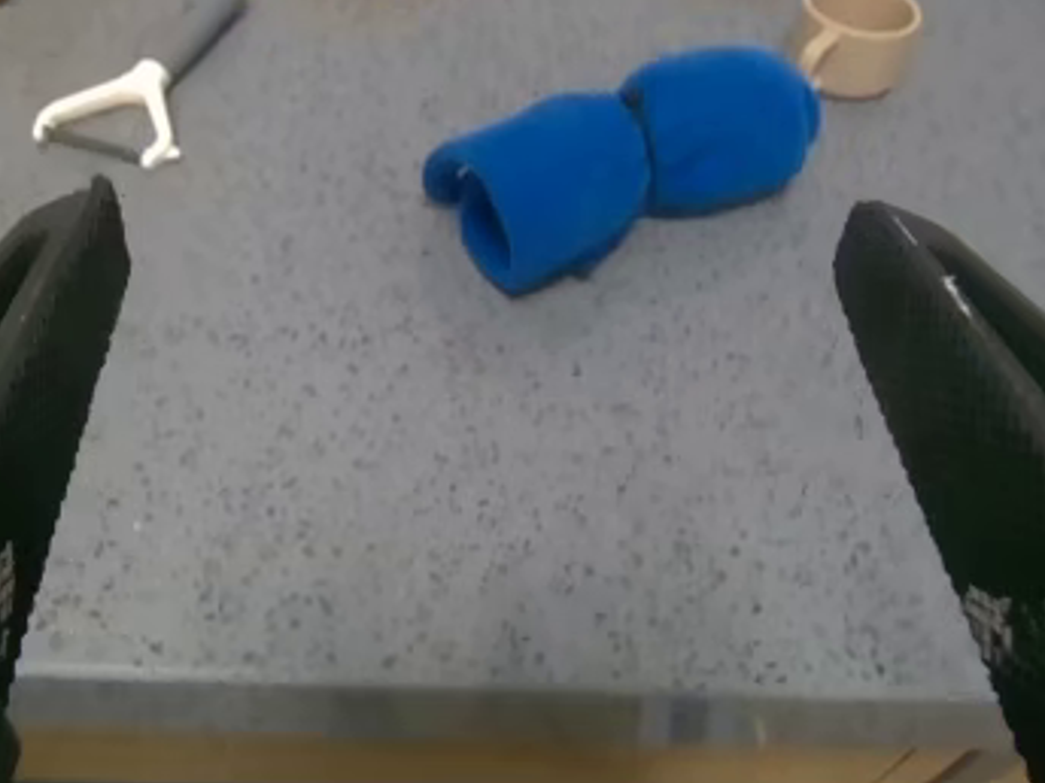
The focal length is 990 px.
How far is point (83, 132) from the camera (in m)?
0.451
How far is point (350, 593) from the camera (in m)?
0.299
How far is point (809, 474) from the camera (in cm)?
32.9
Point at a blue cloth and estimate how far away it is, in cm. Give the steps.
Pixel: (545, 177)
Endpoints: (462, 229), (644, 152)
Size in the image = sqrt((644 - 462)^2 + (229 - 152)^2) = 198 px
Actual size: about 7.5 cm
Depth = focal length * actual size / size in the image = 990 * 7.5 / 198 = 37.5 cm
